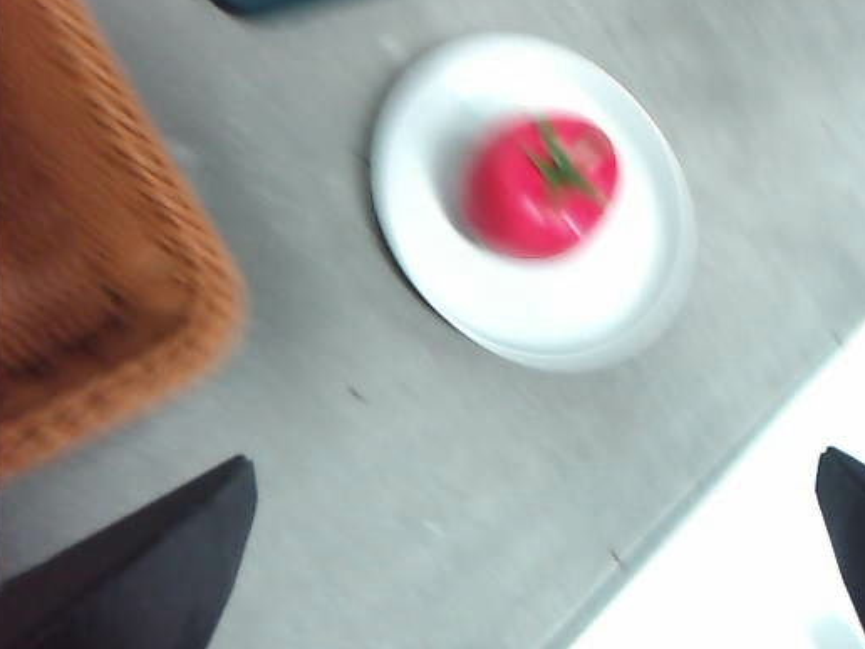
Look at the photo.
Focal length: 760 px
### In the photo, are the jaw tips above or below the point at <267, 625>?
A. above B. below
A.

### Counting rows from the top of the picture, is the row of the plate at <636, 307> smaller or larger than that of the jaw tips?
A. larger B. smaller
B.

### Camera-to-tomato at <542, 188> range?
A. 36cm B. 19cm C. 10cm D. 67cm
A.

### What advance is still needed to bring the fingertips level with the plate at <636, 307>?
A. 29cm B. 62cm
A.

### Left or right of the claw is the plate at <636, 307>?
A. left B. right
B.

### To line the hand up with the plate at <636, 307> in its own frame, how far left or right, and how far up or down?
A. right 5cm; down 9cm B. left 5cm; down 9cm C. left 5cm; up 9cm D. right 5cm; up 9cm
A.

